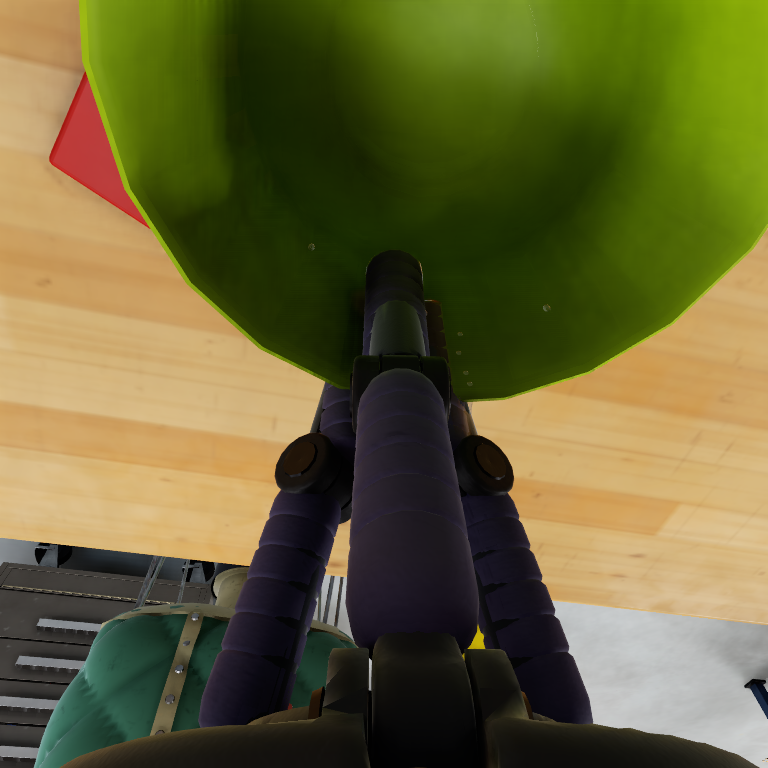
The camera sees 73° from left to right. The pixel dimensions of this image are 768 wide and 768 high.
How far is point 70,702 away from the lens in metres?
0.546

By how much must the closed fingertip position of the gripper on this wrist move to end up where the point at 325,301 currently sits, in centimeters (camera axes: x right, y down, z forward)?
(-1.6, -0.6, -0.6)

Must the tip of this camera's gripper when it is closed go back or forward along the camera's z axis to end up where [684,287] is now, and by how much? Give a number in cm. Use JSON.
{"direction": "back", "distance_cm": 2.7}

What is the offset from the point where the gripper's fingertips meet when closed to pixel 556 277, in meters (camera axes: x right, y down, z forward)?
(0.041, -0.013, -0.001)

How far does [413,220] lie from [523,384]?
0.212 feet

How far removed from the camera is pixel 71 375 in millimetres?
278

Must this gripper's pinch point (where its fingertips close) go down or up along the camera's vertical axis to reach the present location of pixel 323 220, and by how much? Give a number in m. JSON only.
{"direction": "up", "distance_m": 0.031}

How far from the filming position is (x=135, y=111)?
0.284ft

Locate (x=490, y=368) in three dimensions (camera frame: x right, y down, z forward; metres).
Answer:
(0.024, -0.004, 0.119)

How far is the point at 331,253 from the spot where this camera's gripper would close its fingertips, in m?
0.028

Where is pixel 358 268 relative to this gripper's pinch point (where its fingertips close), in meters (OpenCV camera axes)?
(-0.009, -0.018, 0.011)

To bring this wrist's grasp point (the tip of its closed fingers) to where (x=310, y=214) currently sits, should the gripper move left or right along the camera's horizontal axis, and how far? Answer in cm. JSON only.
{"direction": "left", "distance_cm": 2.2}

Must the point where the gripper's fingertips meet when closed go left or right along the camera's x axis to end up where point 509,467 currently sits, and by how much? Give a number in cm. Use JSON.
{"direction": "right", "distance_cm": 2.4}

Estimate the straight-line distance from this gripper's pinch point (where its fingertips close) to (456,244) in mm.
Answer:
38

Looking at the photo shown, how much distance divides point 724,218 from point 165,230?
0.345 feet

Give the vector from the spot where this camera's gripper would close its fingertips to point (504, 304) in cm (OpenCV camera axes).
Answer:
(2.8, -0.7, 0.2)

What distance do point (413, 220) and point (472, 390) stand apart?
62 millimetres

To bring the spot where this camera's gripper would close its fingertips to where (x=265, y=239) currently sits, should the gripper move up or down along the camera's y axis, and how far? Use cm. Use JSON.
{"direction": "up", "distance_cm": 2.0}

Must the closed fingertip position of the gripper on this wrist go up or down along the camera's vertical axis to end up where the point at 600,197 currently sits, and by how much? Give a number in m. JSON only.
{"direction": "up", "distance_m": 0.033}

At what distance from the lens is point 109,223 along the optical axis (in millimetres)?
232
